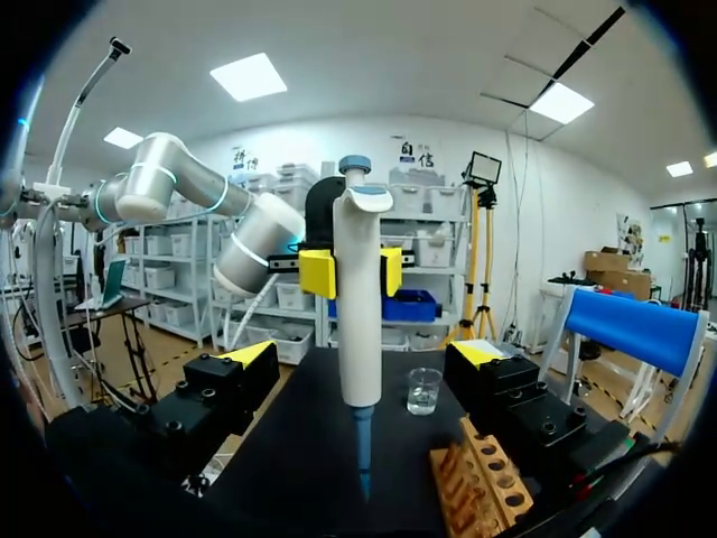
> Estimate the distance from the camera to point 435,331.
A) 2.1 m
B) 1.2 m
A) 2.1 m
> Quick one: depth of point 213,135?
A) 0.7 m
B) 2.4 m
C) 4.6 m
D) 1.3 m
B) 2.4 m
> Let me know the depth of point 456,248.
A) 3.7 m
B) 6.6 m
C) 2.1 m
D) 1.2 m
C) 2.1 m
> The pipette at pixel 356,304 and point 213,135: distance?
A) 7.5 m
B) 1.7 m
C) 3.6 m
C) 3.6 m
